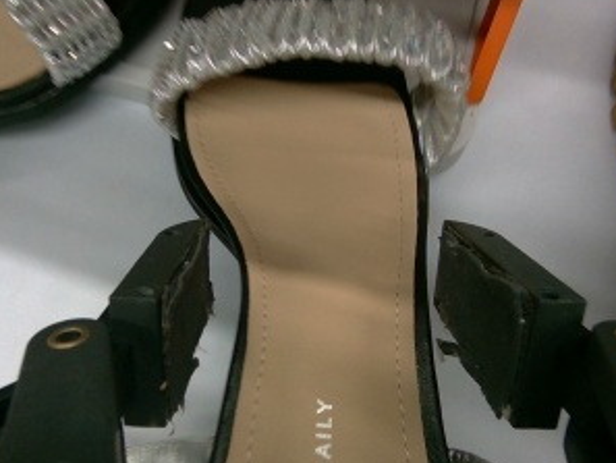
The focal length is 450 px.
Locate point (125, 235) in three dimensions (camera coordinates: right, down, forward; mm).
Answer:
(-68, 2, 164)

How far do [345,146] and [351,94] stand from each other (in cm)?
2.1

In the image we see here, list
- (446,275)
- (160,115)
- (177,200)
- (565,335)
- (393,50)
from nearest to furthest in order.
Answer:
(565,335), (446,275), (393,50), (160,115), (177,200)

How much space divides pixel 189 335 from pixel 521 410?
0.056 m

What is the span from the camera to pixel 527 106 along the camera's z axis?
189mm

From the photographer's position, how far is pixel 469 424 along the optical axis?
14.4cm

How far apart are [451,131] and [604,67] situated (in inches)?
3.99

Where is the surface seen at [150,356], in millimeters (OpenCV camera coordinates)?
(-24, 19, 67)

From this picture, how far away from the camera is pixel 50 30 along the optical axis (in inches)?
5.79

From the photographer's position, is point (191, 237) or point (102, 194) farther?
point (102, 194)

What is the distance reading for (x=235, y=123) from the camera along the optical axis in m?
0.149

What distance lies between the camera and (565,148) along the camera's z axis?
182 millimetres

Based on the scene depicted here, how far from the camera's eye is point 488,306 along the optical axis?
79 mm

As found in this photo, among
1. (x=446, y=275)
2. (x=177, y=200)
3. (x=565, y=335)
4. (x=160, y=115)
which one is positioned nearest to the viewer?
(x=565, y=335)

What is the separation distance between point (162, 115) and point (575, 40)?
0.182 meters

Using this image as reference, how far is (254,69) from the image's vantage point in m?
0.157

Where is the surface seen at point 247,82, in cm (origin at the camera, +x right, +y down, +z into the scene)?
(-2.1, -5.2, 15.6)

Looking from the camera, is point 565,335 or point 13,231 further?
point 13,231

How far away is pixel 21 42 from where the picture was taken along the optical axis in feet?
0.529

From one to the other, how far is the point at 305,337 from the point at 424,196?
0.056 metres

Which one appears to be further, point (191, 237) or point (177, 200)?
point (177, 200)

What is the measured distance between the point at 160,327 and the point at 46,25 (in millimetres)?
133

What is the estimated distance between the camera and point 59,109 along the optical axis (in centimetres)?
18.5
